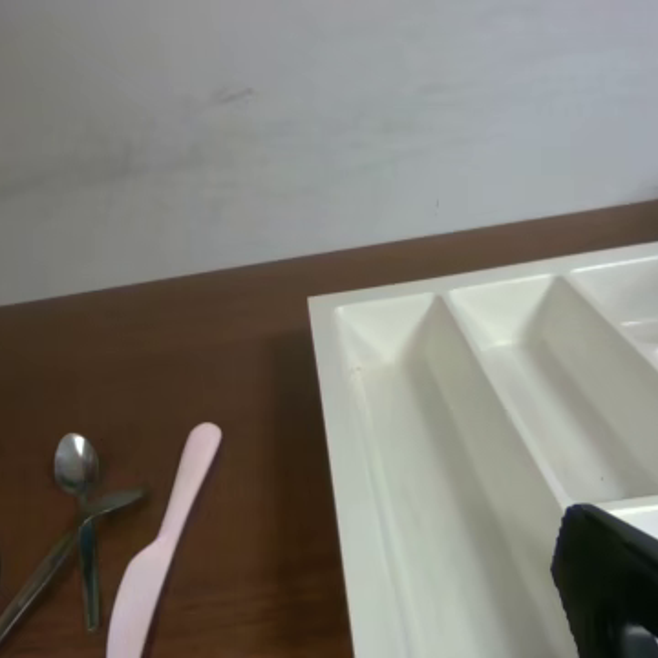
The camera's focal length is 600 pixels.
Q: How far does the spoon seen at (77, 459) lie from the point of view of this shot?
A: 36.9cm
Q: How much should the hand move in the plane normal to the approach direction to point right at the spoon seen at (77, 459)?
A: 12.6cm left; 16.2cm down
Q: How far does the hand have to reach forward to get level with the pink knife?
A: 14.3cm
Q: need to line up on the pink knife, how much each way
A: 7.1cm left; 17.6cm down
